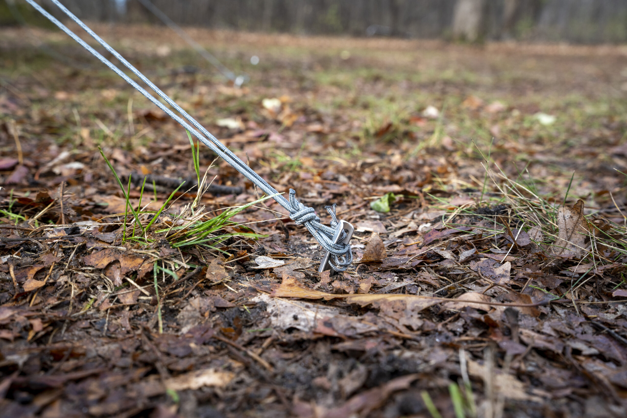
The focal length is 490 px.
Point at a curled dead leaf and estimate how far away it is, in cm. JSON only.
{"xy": [571, 231], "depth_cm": 37.9}
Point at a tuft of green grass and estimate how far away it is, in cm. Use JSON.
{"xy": [123, 190], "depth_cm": 33.8}
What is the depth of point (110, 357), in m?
0.29
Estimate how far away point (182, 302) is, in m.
0.33
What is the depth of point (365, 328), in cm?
30.2
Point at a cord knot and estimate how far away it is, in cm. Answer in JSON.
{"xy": [322, 232], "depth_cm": 35.6}
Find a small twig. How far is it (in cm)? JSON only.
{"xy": [247, 352], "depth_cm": 29.4}
